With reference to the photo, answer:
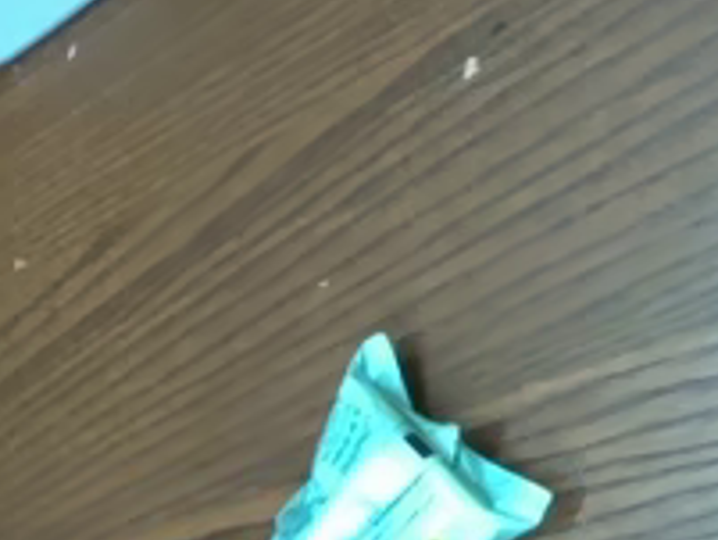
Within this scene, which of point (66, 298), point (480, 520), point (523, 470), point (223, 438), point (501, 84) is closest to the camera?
point (480, 520)

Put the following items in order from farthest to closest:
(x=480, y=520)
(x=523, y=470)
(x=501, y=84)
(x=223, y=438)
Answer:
(x=223, y=438), (x=501, y=84), (x=523, y=470), (x=480, y=520)

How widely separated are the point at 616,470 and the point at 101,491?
210 mm

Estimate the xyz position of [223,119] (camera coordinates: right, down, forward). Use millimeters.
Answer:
(-51, -55, 442)

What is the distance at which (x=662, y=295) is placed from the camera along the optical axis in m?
0.343

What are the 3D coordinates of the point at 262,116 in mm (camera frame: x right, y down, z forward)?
(-35, -55, 433)

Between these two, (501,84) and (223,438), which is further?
(223,438)

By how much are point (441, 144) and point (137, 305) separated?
0.141 metres

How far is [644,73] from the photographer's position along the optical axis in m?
0.356

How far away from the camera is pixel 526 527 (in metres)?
0.330

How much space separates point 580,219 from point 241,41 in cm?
15.5

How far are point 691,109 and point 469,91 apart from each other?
7.4 centimetres

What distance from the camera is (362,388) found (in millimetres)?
359

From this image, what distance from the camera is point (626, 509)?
0.338 meters

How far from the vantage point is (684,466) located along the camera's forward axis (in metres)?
0.331

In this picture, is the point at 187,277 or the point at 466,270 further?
the point at 187,277

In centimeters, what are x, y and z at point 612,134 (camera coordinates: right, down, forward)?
(7.7, -4.0, 35.9)

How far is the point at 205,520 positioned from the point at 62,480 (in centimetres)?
7.7

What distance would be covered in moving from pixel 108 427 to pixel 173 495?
4.3 cm

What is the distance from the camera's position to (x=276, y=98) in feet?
1.411

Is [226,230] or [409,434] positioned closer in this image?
[409,434]

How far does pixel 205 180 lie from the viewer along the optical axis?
1.456 ft

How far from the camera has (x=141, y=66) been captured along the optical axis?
46.9 centimetres
